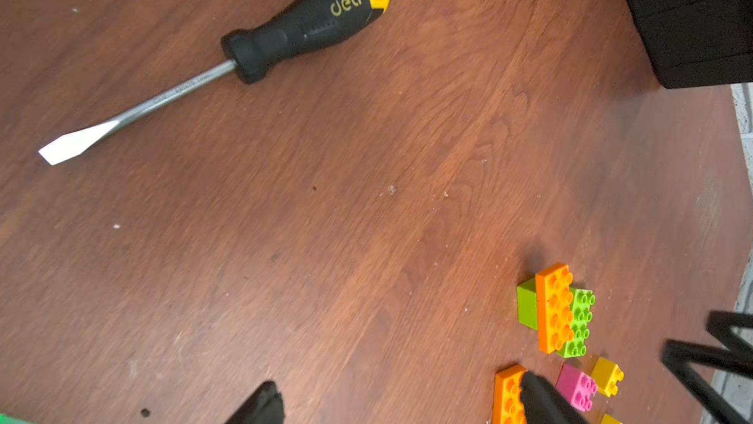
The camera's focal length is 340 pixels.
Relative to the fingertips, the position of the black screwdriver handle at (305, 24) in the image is higher.
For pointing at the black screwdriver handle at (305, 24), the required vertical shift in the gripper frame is up.
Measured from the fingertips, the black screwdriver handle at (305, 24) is 15 cm away.
